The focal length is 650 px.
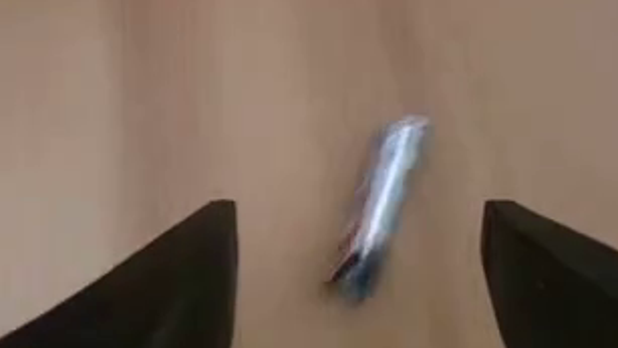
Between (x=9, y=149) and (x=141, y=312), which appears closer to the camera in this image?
(x=141, y=312)

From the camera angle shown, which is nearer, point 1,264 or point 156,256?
point 156,256

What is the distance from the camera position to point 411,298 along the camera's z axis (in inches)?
5.61

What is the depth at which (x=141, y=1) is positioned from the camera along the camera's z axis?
152mm

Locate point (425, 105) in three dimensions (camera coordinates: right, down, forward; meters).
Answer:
(0.027, -0.016, 0.152)

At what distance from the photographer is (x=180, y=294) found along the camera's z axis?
0.074 m

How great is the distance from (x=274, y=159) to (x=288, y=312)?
33 millimetres

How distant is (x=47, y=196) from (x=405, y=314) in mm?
81

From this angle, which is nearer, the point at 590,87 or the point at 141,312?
the point at 141,312

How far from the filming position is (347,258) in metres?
0.143

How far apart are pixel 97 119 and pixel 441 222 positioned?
8.0cm

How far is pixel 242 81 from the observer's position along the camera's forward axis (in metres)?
0.150

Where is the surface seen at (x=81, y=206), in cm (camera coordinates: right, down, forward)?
(-4.9, 0.7, 14.1)

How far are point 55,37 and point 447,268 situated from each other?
0.339ft

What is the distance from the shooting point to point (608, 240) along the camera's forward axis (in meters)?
0.149

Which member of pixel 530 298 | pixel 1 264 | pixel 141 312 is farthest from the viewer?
pixel 1 264

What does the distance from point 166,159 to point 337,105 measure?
4.1 centimetres

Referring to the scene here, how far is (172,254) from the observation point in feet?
0.274

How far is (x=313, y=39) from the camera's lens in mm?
154

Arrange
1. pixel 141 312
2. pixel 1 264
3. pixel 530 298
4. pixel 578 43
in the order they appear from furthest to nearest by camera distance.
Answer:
pixel 578 43 → pixel 1 264 → pixel 530 298 → pixel 141 312

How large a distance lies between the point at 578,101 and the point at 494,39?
25 mm

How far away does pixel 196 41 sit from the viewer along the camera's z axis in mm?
151

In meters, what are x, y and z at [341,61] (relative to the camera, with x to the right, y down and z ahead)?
(0.008, -0.027, 0.153)
